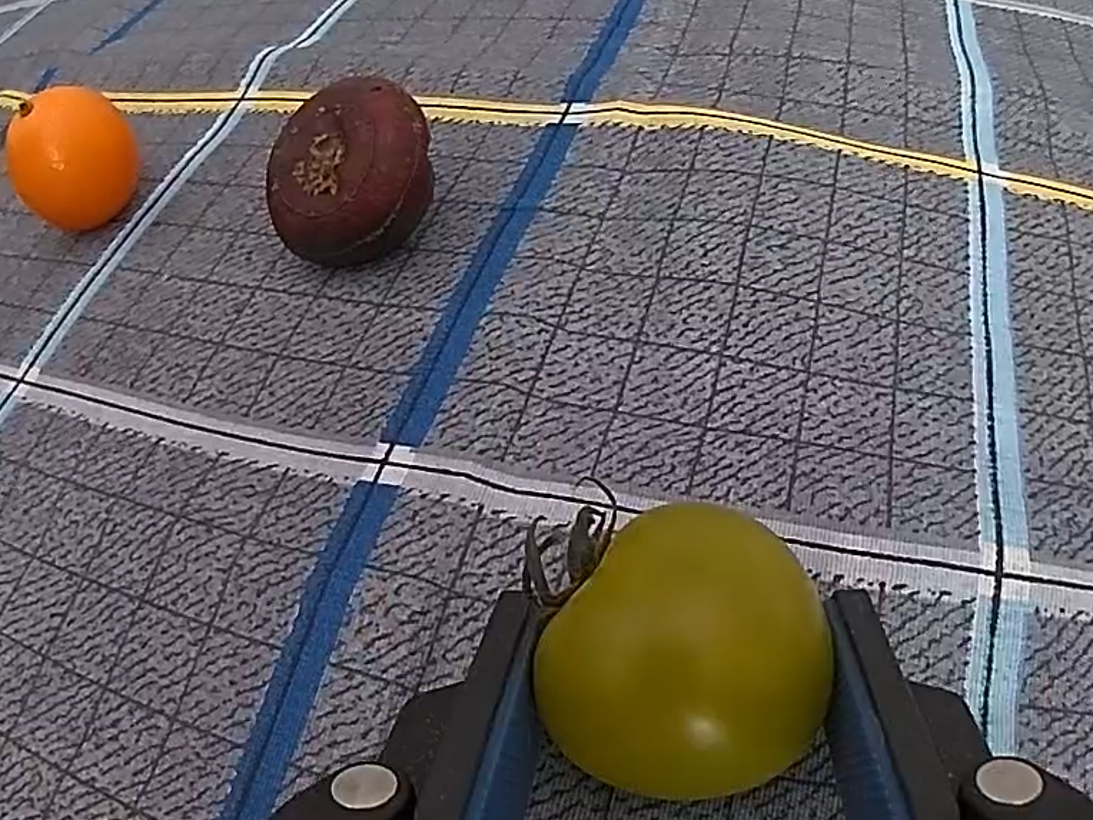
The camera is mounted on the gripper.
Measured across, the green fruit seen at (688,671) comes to 3.3 cm.
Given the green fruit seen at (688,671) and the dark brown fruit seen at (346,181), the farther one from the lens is the dark brown fruit.
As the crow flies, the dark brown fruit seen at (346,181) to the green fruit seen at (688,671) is 12.4 cm.
